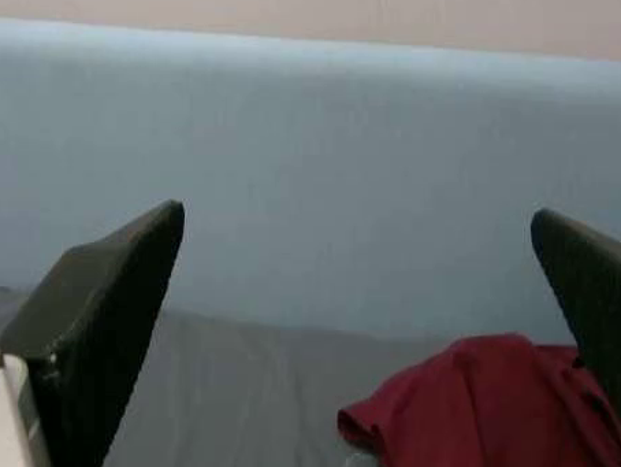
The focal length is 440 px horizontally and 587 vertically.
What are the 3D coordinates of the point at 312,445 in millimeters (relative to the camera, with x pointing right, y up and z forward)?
(3, -186, 524)

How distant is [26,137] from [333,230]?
0.543 metres

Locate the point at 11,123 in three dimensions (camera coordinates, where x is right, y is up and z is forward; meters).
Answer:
(-0.515, 0.142, 0.769)

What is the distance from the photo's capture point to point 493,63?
706 millimetres

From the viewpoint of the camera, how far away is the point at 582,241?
0.106m

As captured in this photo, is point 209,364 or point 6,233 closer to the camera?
point 209,364

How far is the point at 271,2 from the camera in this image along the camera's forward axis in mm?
813

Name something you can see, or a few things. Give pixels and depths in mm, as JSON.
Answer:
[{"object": "garment", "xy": [504, 434], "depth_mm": 465}]

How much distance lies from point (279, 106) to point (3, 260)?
557 millimetres

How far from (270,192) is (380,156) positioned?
0.190 meters

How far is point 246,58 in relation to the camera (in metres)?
0.724

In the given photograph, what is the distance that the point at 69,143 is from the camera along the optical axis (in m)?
0.766

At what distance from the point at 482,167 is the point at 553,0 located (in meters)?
0.286

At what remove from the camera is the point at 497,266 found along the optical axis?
741mm

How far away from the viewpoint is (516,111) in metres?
0.692

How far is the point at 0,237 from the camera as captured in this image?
81.3 cm
